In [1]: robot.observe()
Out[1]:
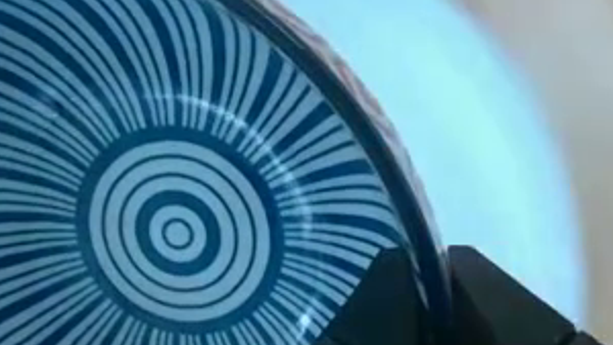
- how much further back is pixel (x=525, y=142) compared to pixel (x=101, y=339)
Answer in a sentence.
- My estimate is 10.7 centimetres.
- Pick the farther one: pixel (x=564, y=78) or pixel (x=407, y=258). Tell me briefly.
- Probably pixel (x=564, y=78).
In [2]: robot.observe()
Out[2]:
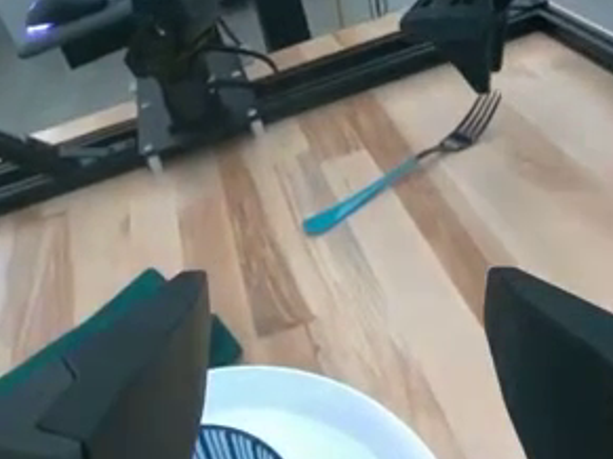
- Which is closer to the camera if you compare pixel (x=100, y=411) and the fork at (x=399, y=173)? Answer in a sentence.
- Pixel (x=100, y=411) is closer.
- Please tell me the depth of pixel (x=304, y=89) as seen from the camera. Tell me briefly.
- Roughly 70.0 centimetres from the viewpoint.
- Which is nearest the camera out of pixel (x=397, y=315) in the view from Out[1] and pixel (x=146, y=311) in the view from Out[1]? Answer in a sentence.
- It's pixel (x=397, y=315) in the view from Out[1].
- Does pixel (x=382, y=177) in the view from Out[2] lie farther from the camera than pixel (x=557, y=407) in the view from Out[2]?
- yep
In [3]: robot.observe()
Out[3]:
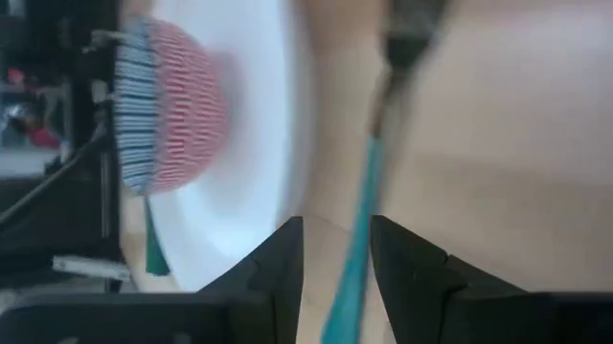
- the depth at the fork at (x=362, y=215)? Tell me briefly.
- Somewhere near 14.6 centimetres.
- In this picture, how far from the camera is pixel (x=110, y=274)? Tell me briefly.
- Close to 59.4 centimetres.
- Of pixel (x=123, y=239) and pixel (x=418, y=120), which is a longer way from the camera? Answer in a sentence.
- The more distant is pixel (x=123, y=239).
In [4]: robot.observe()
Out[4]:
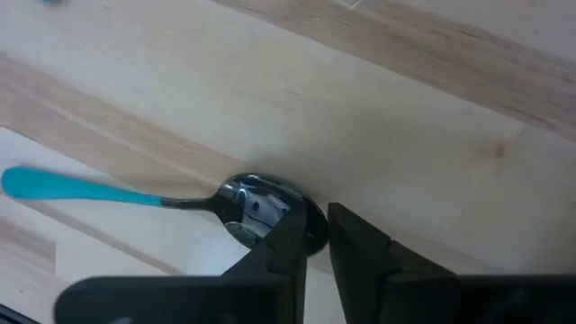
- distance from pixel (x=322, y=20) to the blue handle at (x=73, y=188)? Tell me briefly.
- Approximately 14.6 centimetres.
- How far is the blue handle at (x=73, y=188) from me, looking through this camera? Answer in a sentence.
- I'd estimate 14.9 centimetres.
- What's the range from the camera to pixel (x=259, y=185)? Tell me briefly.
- Roughly 11.9 centimetres from the viewpoint.
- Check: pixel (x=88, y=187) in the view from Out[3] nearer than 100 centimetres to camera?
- yep
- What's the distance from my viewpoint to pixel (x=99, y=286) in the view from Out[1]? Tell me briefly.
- Estimated at 14.0 centimetres.
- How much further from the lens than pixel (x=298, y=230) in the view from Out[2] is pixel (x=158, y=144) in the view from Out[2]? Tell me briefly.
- Roughly 13.0 centimetres.
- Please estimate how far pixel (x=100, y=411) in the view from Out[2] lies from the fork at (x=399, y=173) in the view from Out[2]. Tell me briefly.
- Best guess: 51.7 centimetres.
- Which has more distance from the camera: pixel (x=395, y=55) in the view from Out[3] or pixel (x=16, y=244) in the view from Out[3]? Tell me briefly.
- Pixel (x=16, y=244) in the view from Out[3], by depth.
